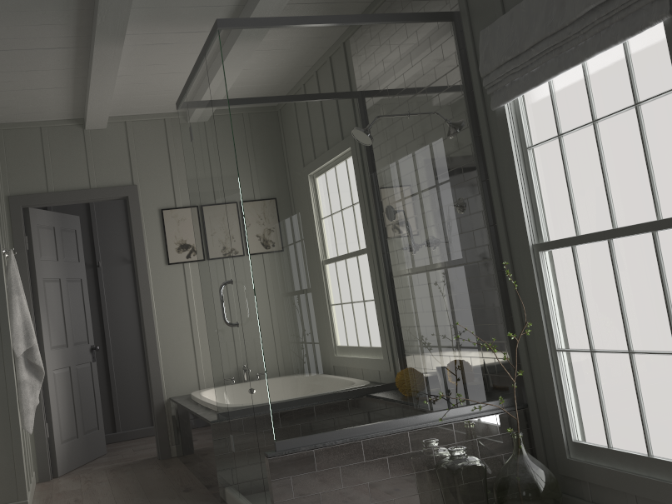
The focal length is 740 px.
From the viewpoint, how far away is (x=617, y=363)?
2.97m

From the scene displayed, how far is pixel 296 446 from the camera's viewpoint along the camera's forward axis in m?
3.13

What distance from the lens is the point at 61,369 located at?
5718mm

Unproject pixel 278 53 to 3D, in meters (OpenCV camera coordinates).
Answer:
(-0.26, -0.90, 3.32)

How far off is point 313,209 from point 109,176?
3062mm

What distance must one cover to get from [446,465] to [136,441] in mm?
4315

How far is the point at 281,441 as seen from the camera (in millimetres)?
3116

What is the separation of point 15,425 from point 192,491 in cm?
118

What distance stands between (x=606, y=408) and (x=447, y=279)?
2.80ft

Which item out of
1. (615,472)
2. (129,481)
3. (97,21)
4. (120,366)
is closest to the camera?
(615,472)

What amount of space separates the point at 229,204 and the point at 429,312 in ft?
3.43

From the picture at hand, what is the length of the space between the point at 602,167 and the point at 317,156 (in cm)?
116

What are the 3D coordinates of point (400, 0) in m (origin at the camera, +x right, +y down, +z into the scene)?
(0.36, -1.41, 4.16)

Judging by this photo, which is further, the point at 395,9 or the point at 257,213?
the point at 395,9

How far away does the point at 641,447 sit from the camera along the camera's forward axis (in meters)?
2.91

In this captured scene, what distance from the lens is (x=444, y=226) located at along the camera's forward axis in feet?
11.5

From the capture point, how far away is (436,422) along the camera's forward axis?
11.0ft

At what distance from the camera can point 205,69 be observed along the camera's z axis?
140 inches

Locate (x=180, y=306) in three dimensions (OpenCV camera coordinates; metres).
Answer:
(-1.26, 0.44, 5.88)

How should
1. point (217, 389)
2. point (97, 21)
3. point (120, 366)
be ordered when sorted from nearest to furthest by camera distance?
point (97, 21)
point (217, 389)
point (120, 366)

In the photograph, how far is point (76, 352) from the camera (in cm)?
597

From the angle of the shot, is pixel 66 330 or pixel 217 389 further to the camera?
pixel 66 330

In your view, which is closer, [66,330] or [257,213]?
[257,213]
